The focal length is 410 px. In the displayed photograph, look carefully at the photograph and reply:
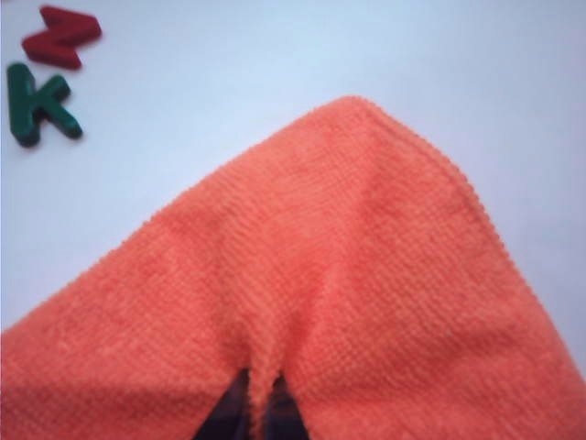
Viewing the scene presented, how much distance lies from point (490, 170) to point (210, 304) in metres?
0.117

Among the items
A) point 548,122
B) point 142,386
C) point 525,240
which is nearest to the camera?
point 142,386

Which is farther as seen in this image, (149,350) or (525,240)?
(525,240)

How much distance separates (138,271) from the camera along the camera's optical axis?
110 mm

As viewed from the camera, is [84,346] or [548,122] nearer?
[84,346]

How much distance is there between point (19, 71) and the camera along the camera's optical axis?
0.147 meters

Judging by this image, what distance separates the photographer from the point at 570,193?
160mm

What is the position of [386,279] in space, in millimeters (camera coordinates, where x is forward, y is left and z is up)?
(113, -23, -16)

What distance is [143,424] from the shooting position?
0.330 ft

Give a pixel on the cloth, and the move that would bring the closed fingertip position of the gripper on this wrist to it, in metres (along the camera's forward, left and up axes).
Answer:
(303, 303), offset (0.013, -0.010, 0.016)

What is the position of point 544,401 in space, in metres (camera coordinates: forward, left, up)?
(0.105, -0.062, -0.046)

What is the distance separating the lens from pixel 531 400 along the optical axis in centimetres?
10.6

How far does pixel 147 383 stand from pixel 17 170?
0.286 feet

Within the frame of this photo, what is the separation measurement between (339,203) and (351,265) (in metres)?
0.019

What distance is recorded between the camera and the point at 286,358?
0.101 meters

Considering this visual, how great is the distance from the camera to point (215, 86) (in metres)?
0.160

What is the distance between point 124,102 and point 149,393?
4.06 inches

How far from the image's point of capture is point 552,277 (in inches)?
5.69
